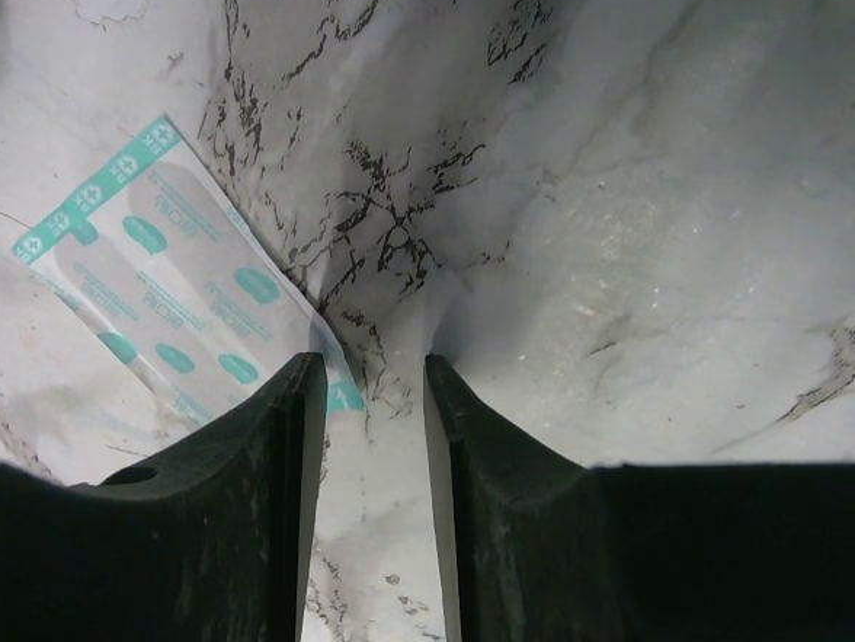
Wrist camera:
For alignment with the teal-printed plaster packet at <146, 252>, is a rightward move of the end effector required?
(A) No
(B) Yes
A

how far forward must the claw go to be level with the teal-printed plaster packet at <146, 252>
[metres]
0.023 m

